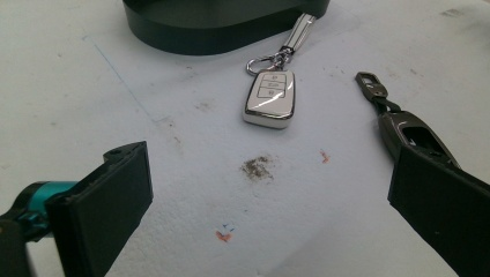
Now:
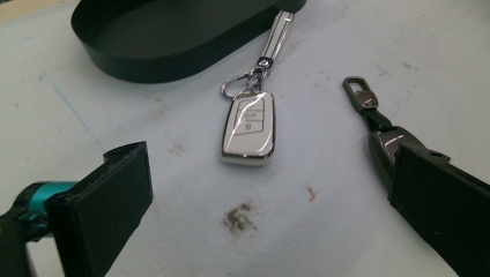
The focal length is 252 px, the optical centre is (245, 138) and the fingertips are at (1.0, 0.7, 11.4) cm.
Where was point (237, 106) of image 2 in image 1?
[261, 77]
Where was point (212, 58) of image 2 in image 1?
[240, 40]
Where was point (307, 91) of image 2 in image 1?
[324, 79]
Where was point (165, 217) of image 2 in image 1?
[188, 157]
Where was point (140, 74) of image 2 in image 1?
[174, 43]
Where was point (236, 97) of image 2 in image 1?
[260, 71]
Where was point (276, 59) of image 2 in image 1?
[297, 50]
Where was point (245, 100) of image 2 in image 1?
[269, 74]
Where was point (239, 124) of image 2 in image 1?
[263, 90]
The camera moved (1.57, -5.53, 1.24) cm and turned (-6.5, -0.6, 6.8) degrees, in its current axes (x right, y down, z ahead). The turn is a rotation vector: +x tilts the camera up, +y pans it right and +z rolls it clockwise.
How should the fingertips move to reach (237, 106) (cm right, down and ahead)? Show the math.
Match in image 1: (261, 77)
Lens distortion: small
Corrected for the turn = (261, 77) rotated by (6.5, 0.6, -6.8) degrees = (255, 44)
Parallax in y = 44 - 106 = -62 px
Pixels from centre = 44 - 138 = -94 px
Depth = (focal length * move down - pixels from centre * move ahead) / parallax = (252 * (-5.53) - (-94) * 1.24) / (-62) = (-1393.56 - (-116.56)) / (-62) = -1277 / (-62) = 20.6 cm
Right of the camera = (x - centre x) * depth / focal length = (237 - 245) * 20.6 / 252 = -0.7 cm
Down from the camera = (y - centre y) * depth / focal length = (106 - 138) * 20.6 / 252 = -2.6 cm
From the fingertips = (right, down, depth) - fingertips = (-0.7, -2.6, 20.6) - (1.0, 0.7, 11.4) = (-1.7, -3.3, 9.2) cm
Would the fingertips close on that exact spot? no
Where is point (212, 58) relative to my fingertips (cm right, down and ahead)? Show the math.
Match in image 1: (240, 40)
Lens distortion: small
Corrected for the turn = (240, 40) rotated by (6.5, 0.6, -6.8) degrees = (229, 7)
Parallax in y = 7 - 58 = -51 px
Pixels from centre = 7 - 138 = -131 px
Depth = (focal length * move down - pixels from centre * move ahead) / parallax = (252 * (-5.53) - (-131) * 1.24) / (-51) = (-1393.56 - (-162.44)) / (-51) = -1231.12 / (-51) = 24.1 cm
Right of the camera = (x - centre x) * depth / focal length = (212 - 245) * 24.1 / 252 = -3.2 cm
Down from the camera = (y - centre y) * depth / focal length = (58 - 138) * 24.1 / 252 = -7.7 cm
From the fingertips = (right, down, depth) - fingertips = (-3.2, -7.7, 24.1) - (1.0, 0.7, 11.4) = (-4.2, -8.4, 12.7) cm
Would the fingertips close on that exact spot? no
